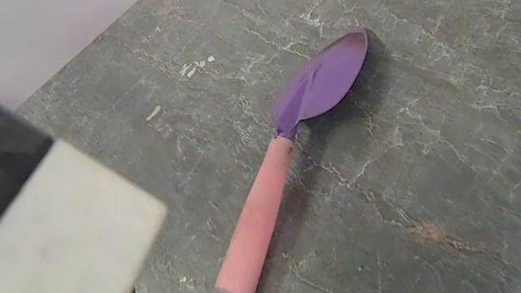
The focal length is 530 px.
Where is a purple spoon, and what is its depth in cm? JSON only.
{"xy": [321, 86], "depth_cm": 36.3}
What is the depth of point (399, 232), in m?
0.308
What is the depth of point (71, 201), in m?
0.077
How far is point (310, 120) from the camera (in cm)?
38.0
